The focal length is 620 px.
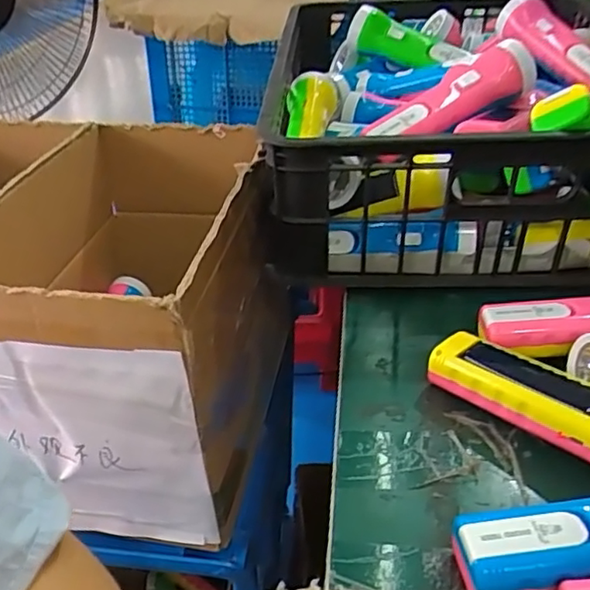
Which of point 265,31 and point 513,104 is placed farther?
point 265,31

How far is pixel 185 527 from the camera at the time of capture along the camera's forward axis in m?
0.512

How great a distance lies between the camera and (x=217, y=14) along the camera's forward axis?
132.5 cm

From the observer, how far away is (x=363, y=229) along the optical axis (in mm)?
539

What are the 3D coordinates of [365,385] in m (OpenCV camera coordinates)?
(0.051, 0.067, 0.453)

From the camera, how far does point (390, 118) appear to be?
1.934 feet

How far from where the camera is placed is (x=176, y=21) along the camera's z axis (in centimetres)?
134.3

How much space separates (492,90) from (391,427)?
334mm

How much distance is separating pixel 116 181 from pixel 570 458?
57.1cm

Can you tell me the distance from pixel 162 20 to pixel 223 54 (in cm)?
14.4

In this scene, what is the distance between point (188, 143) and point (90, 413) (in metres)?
0.352

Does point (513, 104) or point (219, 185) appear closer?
point (513, 104)

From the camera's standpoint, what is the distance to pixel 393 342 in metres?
0.493

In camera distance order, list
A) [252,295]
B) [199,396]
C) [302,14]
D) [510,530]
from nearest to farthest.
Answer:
[510,530]
[199,396]
[252,295]
[302,14]

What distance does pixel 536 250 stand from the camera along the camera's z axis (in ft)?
1.751

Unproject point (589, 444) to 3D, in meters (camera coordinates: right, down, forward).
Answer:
(0.167, 0.086, 0.358)

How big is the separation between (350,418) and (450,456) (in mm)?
69

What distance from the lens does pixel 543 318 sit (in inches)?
17.92

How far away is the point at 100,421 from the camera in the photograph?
45.6 centimetres

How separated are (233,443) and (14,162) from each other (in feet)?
1.509

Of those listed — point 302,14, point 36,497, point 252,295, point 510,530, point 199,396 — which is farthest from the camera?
point 302,14

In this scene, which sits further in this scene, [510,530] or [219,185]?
[219,185]

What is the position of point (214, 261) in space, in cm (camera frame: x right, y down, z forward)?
(-6.1, -2.4, 46.4)
